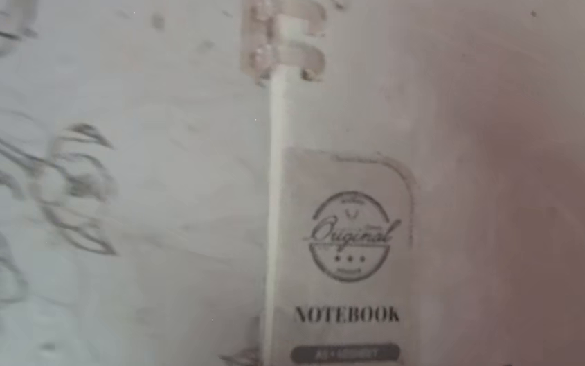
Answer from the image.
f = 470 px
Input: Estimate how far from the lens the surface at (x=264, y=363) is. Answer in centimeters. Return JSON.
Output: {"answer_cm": 10.6}
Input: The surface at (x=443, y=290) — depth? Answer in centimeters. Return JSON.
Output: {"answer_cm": 10.9}
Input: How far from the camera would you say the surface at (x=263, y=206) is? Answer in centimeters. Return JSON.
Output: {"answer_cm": 10.8}
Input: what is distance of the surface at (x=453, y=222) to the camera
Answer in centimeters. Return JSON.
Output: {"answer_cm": 11.0}
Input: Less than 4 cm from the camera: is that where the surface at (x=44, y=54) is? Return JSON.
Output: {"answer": false}
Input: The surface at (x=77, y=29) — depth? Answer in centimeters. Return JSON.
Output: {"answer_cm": 10.6}
